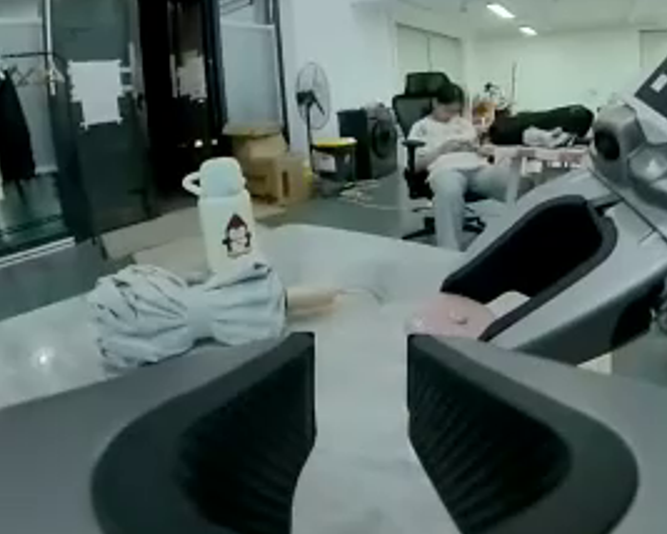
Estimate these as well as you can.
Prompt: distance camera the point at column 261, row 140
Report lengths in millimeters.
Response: About 3517 millimeters

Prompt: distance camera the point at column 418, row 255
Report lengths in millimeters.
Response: About 610 millimeters

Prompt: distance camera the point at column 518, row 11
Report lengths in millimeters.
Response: About 4547 millimeters

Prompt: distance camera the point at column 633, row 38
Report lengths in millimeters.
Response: About 4557 millimeters

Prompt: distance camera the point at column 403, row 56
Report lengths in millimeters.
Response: About 5288 millimeters

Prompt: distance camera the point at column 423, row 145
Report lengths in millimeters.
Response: About 1994 millimeters

